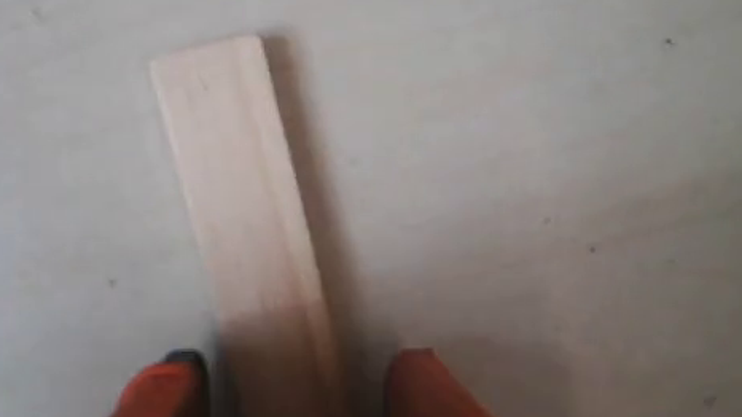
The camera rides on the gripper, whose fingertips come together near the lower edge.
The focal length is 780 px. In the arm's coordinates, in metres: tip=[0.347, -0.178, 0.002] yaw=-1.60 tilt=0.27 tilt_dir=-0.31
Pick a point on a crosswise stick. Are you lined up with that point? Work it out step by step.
Crosswise stick: pixel (217, 94)
Spot straight below the gripper: (301, 395)
Error right in the image ≈ -0.013 m
Error up in the image ≈ 0.048 m
Image right, in the arm's axes = (cos(yaw), sin(yaw)) = (cos(-1.60), sin(-1.60)) = (-0.029, -1.000)
Image up, in the arm's axes = (-sin(yaw), cos(yaw)) = (1.000, -0.029)
Move = error right × image right + error up × image up = -0.013 × (-0.029, -1.000) + 0.048 × (1.000, -0.029) = (0.048, 0.012) m
Target = tip + move = (0.347, -0.178) + (0.048, 0.012) = (0.395, -0.166) m
Length of the move = √(0.048² + 0.012²) = 0.049 m
Lined up (within 0.02 m)? 0.049 ≥ 0.02, so no
